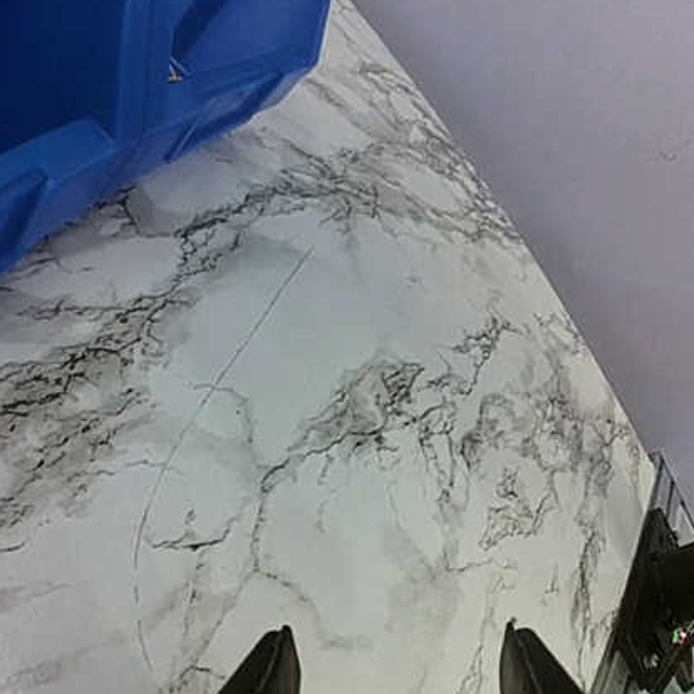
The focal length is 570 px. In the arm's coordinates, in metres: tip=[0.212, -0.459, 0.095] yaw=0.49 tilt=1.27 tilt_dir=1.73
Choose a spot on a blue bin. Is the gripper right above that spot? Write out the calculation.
Blue bin: at (17, 93)
Going straight down, the gripper lands at: (190, 681)
Offset right in the image: about -0.121 m
Offset up in the image: about 0.129 m
Image right, in the arm's axes = (cos(yaw), sin(yaw)) = (cos(0.49), sin(0.49)) = (0.882, 0.471)
Image up, in the arm's axes = (-sin(yaw), cos(yaw)) = (-0.471, 0.882)
Move = offset right * image right + offset up * image up = -0.121 * (0.882, 0.471) + 0.129 * (-0.471, 0.882) = (-0.167, 0.057) m
Target = tip + move = (0.212, -0.459) + (-0.167, 0.057) = (0.045, -0.402) m
Length of the move = sqrt((-0.167)^2 + 0.057^2) = 0.176 m
Lined up (within 0.02 m)? 0.176 >= 0.02, so no
